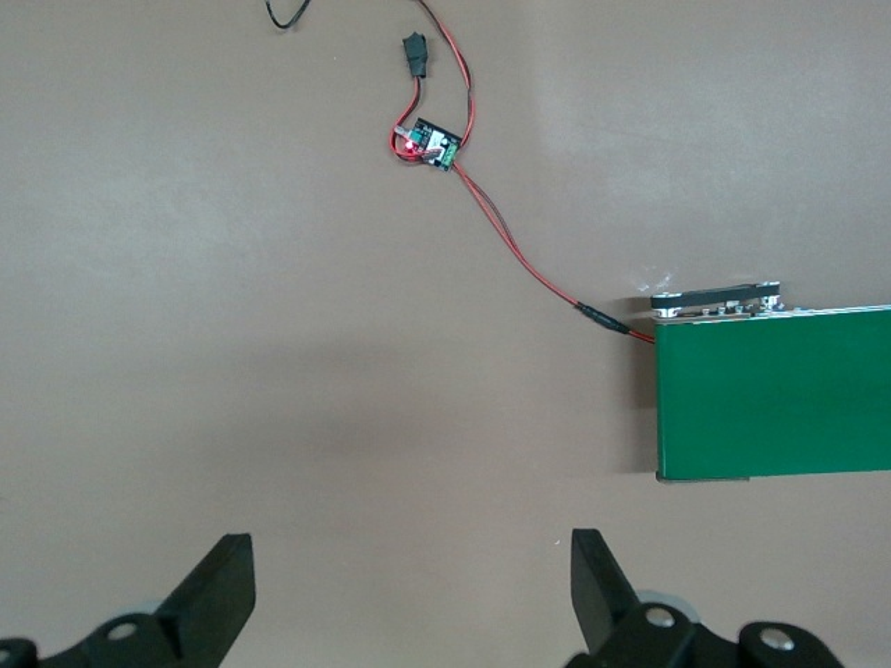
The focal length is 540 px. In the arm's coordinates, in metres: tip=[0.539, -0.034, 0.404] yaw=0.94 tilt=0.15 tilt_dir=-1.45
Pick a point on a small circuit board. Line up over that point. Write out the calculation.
Small circuit board: pixel (428, 138)
Going straight down, the gripper lands at: (484, 324)
Error right in the picture ≈ -0.053 m
Error up in the picture ≈ 0.186 m
Picture right, in the arm's axes = (cos(yaw), sin(yaw)) = (cos(0.94), sin(0.94)) = (0.590, 0.808)
Picture up, in the arm's axes = (-sin(yaw), cos(yaw)) = (-0.808, 0.590)
Move = error right * picture right + error up * picture up = -0.053 * (0.590, 0.808) + 0.186 * (-0.808, 0.590) = (-0.182, 0.067) m
Goal = tip + move = (0.539, -0.034) + (-0.182, 0.067) = (0.357, 0.033) m
Length of the move = sqrt((-0.182)^2 + 0.067^2) = 0.194 m
Already lined up (within 0.02 m)? 0.194 >= 0.02, so no
